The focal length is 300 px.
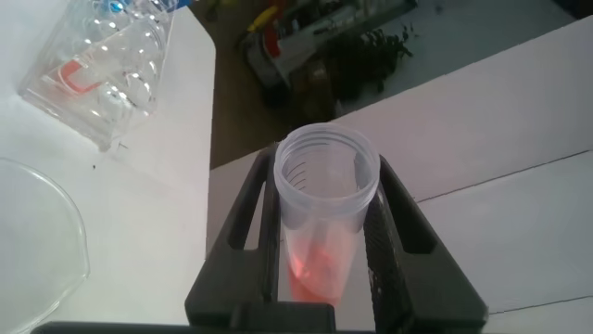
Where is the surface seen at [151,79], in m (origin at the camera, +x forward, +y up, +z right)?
(0.311, 0.095, -0.148)

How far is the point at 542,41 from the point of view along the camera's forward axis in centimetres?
95.9

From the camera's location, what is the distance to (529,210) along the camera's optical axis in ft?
3.18

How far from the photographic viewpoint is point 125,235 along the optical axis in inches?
11.60

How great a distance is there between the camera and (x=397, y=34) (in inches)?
161.58

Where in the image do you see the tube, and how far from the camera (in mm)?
(324,210), 97 mm

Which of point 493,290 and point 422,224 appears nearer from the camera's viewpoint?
point 422,224

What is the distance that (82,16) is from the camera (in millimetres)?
341

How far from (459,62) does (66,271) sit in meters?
4.23

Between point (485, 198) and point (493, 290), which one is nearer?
point (493, 290)

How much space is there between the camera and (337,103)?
3898mm

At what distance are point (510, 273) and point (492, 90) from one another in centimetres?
59.4

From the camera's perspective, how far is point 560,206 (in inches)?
37.26

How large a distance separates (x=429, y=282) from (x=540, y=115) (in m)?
1.24

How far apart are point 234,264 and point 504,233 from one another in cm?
114.4

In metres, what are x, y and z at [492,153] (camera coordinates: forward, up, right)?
(1.046, 0.060, 0.696)

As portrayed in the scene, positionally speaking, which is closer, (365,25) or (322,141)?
(322,141)

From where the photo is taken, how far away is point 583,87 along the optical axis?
3.134 ft
